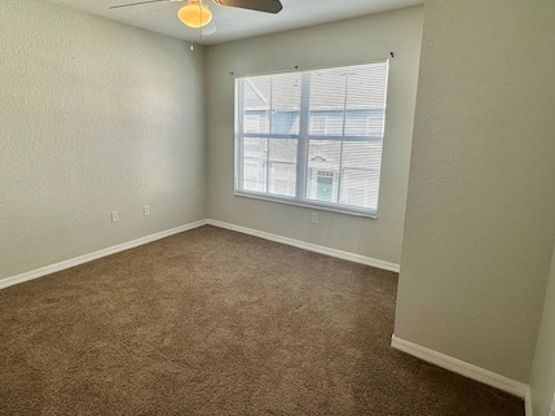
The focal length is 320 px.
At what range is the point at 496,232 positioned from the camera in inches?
71.2

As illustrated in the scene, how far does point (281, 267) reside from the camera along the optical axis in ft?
10.8

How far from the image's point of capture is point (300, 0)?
8.64 feet

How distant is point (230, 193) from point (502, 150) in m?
3.10

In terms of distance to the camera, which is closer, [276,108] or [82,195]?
[82,195]

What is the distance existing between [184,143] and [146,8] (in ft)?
5.43

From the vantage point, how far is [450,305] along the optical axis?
6.53 ft

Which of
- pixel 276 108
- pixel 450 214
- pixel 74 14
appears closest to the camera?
pixel 450 214

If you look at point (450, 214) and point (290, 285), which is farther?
point (290, 285)

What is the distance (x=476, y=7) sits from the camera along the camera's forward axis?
165 cm

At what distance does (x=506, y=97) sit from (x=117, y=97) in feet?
10.4

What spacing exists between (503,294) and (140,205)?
328cm

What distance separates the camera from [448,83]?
1.76 metres

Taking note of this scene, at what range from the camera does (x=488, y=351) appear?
194 centimetres

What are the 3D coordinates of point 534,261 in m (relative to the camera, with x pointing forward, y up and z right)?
(1.76, -0.24, 1.21)

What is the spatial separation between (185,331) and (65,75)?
2.46 metres

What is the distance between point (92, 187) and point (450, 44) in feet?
10.3

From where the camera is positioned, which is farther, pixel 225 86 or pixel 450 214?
pixel 225 86

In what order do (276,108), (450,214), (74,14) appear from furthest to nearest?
(276,108) > (74,14) > (450,214)

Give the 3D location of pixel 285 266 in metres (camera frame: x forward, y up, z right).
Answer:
(3.31, -0.56, 0.04)

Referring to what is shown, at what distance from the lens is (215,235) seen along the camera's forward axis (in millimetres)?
4116

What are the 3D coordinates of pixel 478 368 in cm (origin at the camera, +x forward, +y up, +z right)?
(199, -86, 106)

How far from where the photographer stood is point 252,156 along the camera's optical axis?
4096 mm
